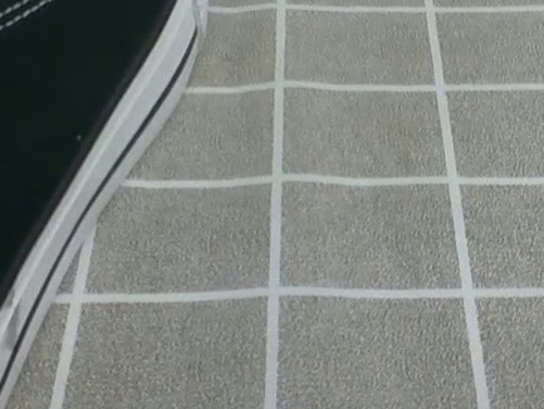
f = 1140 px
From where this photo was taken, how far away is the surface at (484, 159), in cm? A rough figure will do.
roughly 32 cm
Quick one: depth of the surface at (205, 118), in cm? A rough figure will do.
roughly 33 cm
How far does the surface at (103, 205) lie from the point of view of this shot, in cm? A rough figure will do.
roughly 30 cm
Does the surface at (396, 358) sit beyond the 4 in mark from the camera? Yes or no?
yes
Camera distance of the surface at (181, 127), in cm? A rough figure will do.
roughly 33 cm
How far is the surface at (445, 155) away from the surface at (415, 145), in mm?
roughly 9 mm
